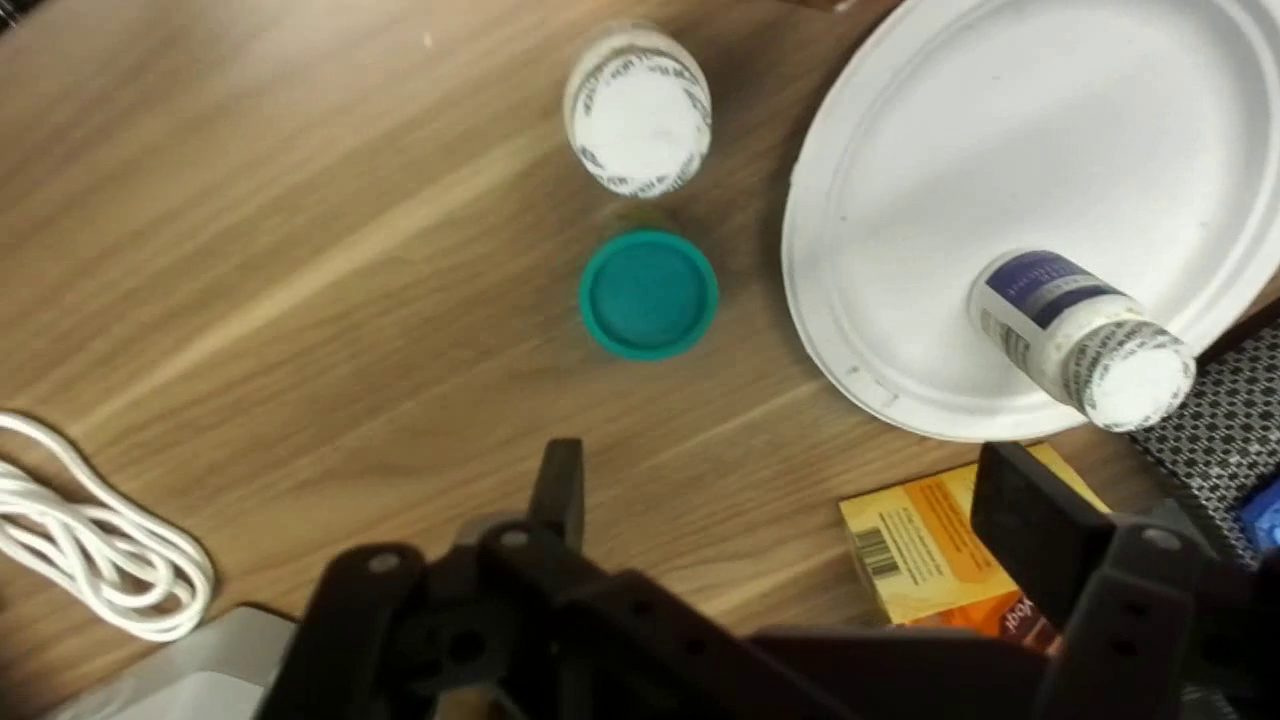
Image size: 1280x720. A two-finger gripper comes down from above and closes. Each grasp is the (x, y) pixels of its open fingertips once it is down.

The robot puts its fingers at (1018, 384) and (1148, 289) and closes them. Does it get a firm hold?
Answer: Yes

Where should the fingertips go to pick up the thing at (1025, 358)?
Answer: [[1016, 402], [1158, 276]]

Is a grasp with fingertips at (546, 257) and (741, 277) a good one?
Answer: Yes

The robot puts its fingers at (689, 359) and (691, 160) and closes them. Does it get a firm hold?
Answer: Yes

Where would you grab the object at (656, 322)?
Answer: [[556, 278], [735, 255]]

